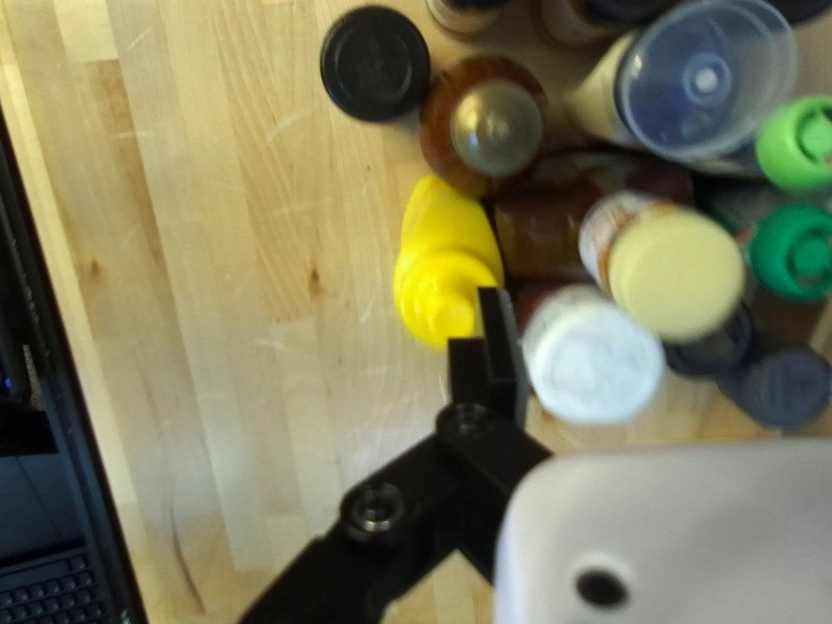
width (the pale yellow cap located at (x=676, y=265))	4.0 centimetres.
the brown bottle located at (x=484, y=103) distance from lens	20.3 centimetres.
the pale yellow cap located at (x=676, y=265) distance to camera	17.4 centimetres.
